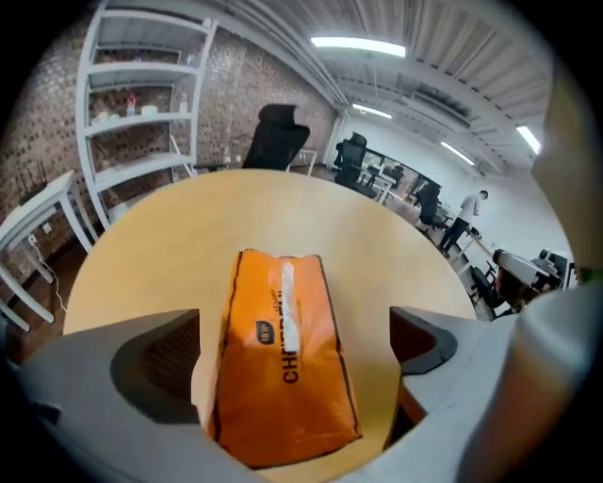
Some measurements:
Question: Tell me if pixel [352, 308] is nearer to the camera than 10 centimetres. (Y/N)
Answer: N

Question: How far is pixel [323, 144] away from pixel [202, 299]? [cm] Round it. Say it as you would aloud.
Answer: Five hundred eighty-nine centimetres

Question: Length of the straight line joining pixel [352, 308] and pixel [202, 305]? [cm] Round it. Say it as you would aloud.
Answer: Twenty centimetres

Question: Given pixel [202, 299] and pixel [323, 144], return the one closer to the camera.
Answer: Pixel [202, 299]

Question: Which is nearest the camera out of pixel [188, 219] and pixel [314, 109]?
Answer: Pixel [188, 219]

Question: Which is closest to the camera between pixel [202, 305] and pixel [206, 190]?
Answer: Pixel [202, 305]

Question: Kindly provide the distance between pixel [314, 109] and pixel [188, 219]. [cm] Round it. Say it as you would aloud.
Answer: Four hundred fifty-two centimetres

